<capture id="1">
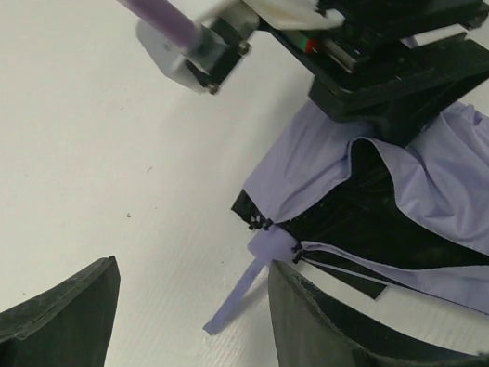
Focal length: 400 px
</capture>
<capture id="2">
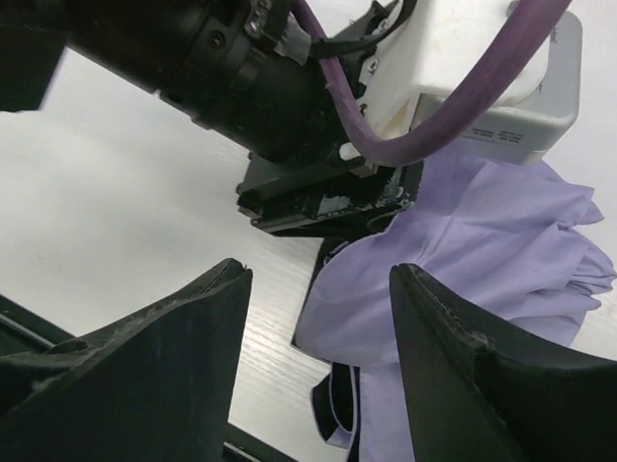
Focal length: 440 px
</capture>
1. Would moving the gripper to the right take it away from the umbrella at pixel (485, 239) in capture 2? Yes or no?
no
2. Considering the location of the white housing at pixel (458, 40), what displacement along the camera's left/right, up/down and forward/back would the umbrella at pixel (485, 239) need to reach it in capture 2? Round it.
left by 0.04 meters; up by 0.06 meters; back by 0.08 meters
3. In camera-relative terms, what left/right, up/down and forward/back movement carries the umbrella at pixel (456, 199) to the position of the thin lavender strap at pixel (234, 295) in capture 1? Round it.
left by 0.12 meters; down by 0.07 meters; forward by 0.06 meters
